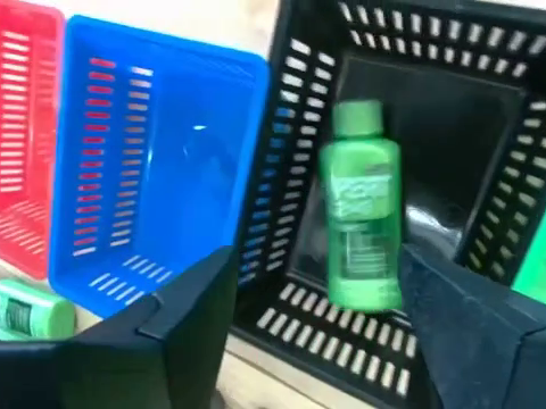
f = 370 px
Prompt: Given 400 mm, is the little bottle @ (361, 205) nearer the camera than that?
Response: yes

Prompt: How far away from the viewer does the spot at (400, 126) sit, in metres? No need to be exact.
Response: 0.18 m

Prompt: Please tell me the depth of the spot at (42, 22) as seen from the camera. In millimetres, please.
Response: 249 mm

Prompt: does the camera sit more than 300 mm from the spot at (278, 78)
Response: no

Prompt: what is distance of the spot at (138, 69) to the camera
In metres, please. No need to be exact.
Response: 0.22 m

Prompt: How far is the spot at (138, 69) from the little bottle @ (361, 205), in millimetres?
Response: 155 mm

